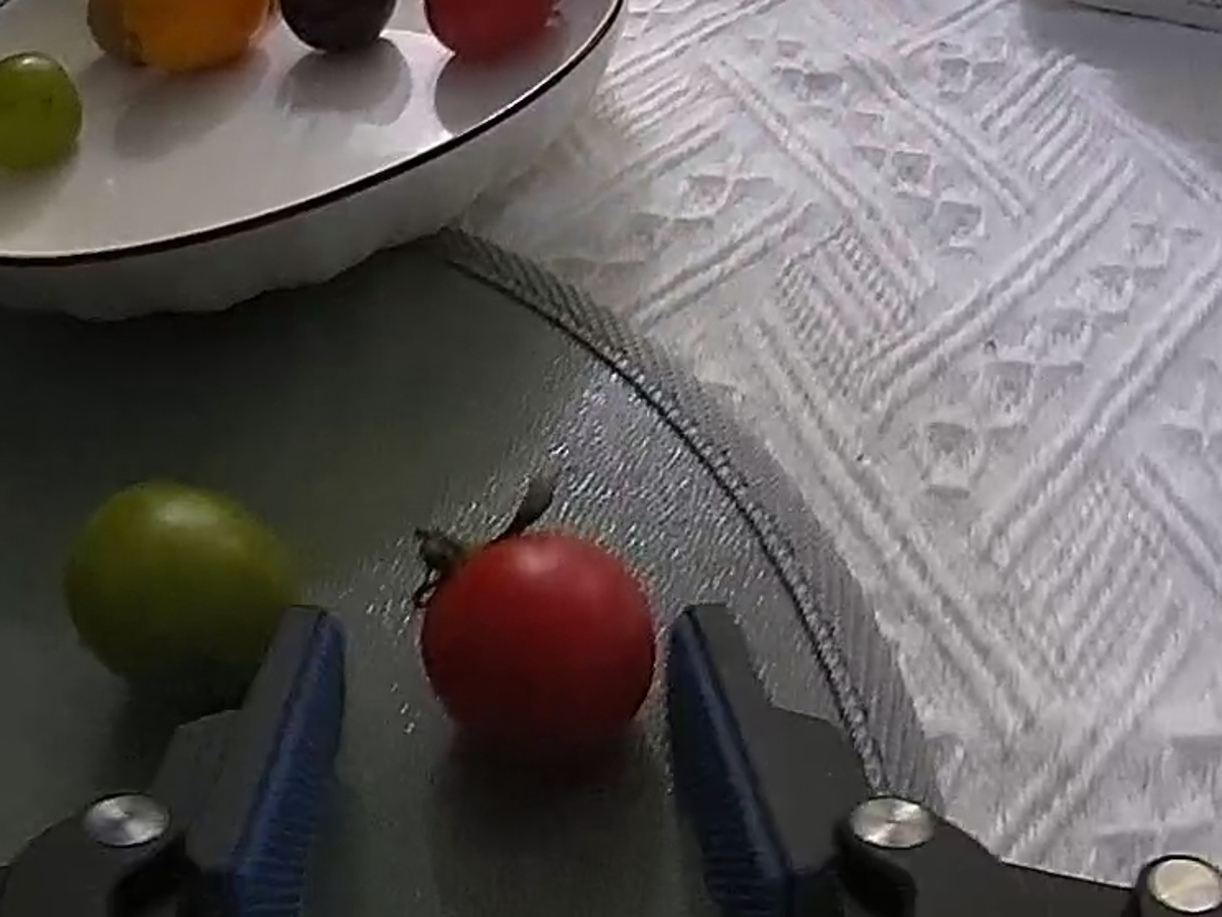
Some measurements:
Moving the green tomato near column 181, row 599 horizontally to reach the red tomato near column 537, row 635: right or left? right
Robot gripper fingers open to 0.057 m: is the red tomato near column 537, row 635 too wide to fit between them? nope
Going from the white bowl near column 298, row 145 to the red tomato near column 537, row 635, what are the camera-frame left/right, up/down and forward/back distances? 0.048 m to the right, 0.078 m down, 0.104 m back
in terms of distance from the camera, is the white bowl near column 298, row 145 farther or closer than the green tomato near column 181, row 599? farther
